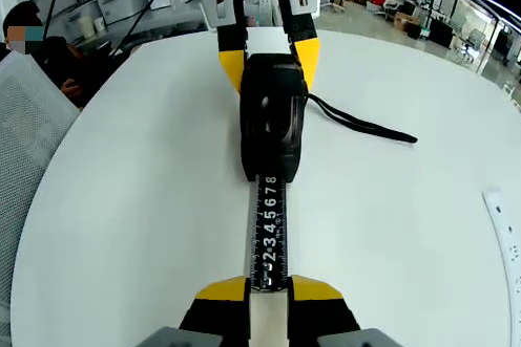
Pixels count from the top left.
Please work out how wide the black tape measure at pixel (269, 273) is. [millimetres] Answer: 20 millimetres
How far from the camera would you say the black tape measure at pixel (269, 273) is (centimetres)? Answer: 12.3 centimetres
